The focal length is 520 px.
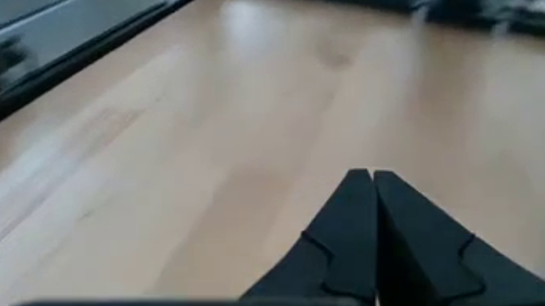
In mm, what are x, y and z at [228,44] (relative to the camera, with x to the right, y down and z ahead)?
(-47, -120, 571)

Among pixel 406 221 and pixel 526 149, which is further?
pixel 526 149

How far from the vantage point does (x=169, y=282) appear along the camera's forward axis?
0.954ft

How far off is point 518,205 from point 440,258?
12.74 inches

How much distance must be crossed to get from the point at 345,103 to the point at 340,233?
40.1cm

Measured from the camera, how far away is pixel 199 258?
307mm

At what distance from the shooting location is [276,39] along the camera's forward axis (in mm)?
588

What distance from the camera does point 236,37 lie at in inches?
23.07

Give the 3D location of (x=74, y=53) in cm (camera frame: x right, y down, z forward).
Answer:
(-19.2, -9.8, 52.4)

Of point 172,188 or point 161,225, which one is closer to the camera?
point 161,225

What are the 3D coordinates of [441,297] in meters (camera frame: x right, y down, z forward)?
(0.020, 0.017, 0.061)

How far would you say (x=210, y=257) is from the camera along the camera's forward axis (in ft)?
1.01

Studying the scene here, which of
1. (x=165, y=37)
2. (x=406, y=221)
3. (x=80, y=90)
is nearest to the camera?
(x=406, y=221)

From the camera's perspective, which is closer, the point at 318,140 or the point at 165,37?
the point at 318,140

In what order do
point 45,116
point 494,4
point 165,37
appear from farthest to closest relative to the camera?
point 494,4 > point 165,37 > point 45,116

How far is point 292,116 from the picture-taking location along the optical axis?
0.45 metres

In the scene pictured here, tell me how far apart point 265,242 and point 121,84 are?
237mm

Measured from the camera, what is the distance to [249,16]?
2.115 ft

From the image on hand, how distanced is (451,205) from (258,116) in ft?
0.57

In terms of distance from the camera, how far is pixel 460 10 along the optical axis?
65.8cm

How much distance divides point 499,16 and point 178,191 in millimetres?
498

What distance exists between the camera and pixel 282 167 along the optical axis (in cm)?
38.2

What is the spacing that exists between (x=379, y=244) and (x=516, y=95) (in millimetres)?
478
